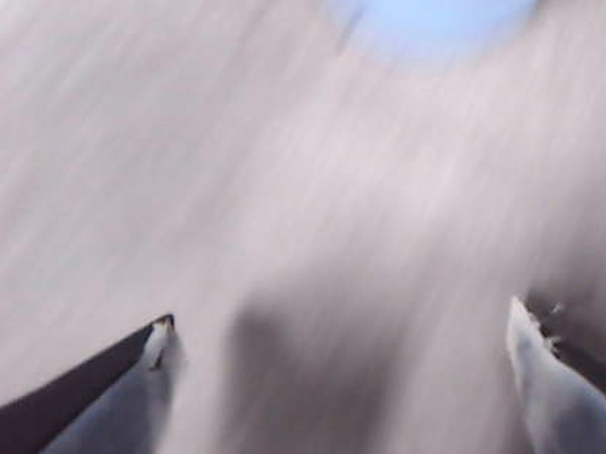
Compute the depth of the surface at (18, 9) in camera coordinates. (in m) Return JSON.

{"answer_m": 0.199}

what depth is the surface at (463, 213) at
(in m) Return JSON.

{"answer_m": 0.148}

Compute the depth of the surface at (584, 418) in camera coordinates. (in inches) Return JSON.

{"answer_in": 4.0}

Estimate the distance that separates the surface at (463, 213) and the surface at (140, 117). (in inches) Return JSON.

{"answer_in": 3.5}

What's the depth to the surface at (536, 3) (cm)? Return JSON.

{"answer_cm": 15.9}

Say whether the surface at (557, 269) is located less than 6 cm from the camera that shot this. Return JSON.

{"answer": false}

